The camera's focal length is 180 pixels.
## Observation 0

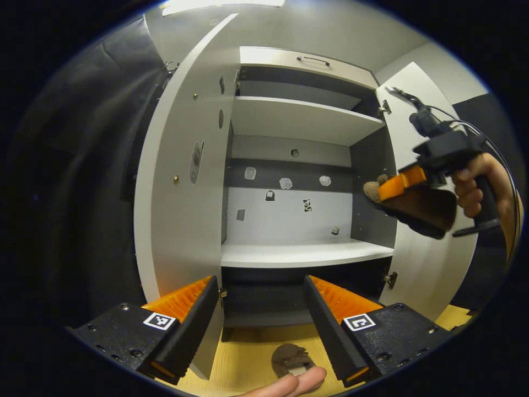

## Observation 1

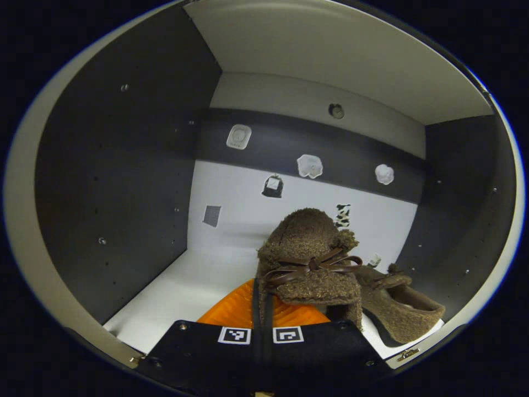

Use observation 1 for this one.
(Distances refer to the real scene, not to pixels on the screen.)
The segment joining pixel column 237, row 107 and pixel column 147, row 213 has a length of 24 cm.
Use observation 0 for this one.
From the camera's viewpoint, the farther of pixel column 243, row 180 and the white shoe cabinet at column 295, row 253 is pixel column 243, row 180.
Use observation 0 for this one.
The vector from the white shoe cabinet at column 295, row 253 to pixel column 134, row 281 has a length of 64 cm.
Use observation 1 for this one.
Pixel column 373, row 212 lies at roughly 30 cm from the camera.
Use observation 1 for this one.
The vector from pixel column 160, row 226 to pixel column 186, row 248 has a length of 13 cm.
